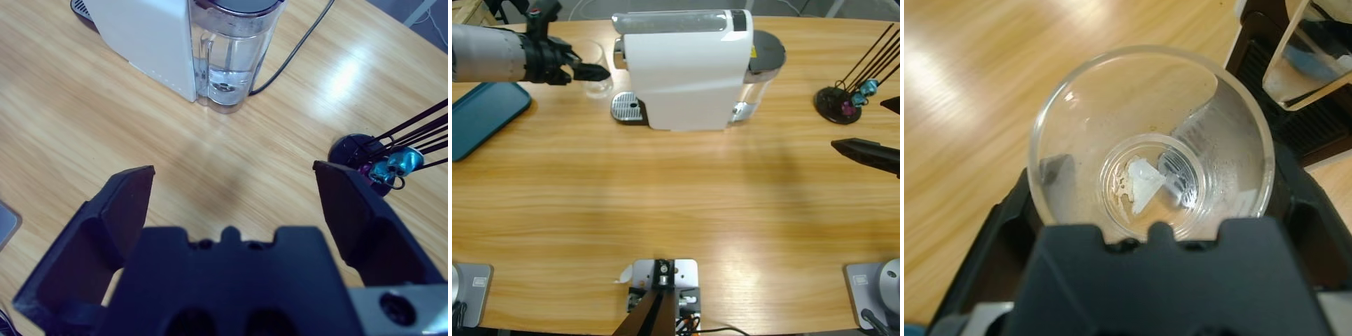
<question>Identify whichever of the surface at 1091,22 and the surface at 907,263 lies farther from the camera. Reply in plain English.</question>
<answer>As for the surface at 1091,22 and the surface at 907,263, the farther away is the surface at 1091,22.</answer>
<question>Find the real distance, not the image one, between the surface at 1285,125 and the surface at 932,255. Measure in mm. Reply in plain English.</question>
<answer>The surface at 1285,125 and the surface at 932,255 are 291 mm apart.</answer>
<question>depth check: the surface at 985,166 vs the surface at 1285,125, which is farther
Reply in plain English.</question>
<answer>Depth comparison of the surface at 985,166 and the surface at 1285,125: the farther is the surface at 985,166.</answer>
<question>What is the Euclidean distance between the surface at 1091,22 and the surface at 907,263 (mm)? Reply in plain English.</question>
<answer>The straight-line distance between the surface at 1091,22 and the surface at 907,263 is 277 mm.</answer>
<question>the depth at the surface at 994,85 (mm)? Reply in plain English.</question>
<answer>The image puts the surface at 994,85 at a depth of 270 mm.</answer>
